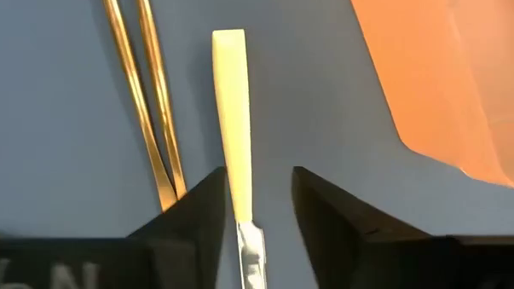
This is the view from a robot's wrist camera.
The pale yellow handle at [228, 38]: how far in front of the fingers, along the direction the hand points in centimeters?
Estimated 6.2 cm.
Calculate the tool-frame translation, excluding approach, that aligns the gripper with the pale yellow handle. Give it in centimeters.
That's 1.7 cm left and 5.2 cm up.
